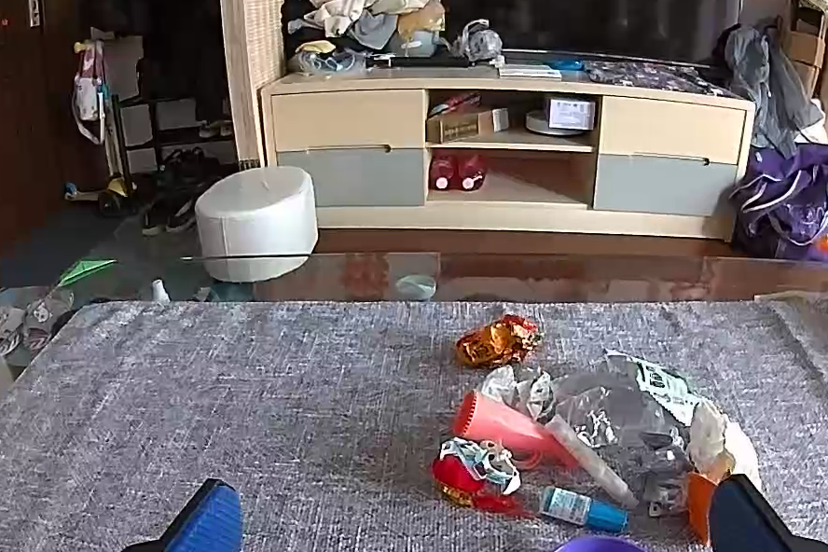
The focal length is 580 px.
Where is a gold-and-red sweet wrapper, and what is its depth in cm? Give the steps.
Pixel: (498, 341)
Edges: (458, 365), (539, 324)
Apparent span = √((539 − 458)² + (365 − 324)²) = 91 px
True span ≈ 7.9 cm
Distance = focal length × true span / apparent span = 580 × 7.9 / 91 = 50.4 cm
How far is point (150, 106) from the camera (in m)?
1.802
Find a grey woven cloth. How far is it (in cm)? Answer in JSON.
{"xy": [200, 411], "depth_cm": 44.3}
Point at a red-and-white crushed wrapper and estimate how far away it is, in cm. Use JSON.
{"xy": [475, 467], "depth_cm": 35.7}
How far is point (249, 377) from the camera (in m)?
0.485
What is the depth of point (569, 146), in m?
1.656
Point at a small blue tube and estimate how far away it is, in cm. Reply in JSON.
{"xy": [582, 509], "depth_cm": 35.2}
